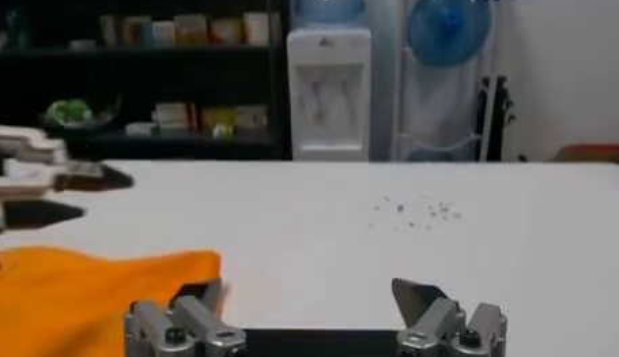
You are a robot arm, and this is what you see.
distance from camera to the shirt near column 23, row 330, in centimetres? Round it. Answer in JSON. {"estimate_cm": 36}
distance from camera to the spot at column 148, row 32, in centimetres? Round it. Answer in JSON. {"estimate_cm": 193}
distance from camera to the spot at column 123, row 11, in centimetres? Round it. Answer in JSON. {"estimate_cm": 201}
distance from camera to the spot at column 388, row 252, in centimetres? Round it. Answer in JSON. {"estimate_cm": 50}
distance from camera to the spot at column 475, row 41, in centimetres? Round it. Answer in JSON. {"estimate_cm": 147}
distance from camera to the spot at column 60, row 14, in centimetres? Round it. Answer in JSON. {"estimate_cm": 205}
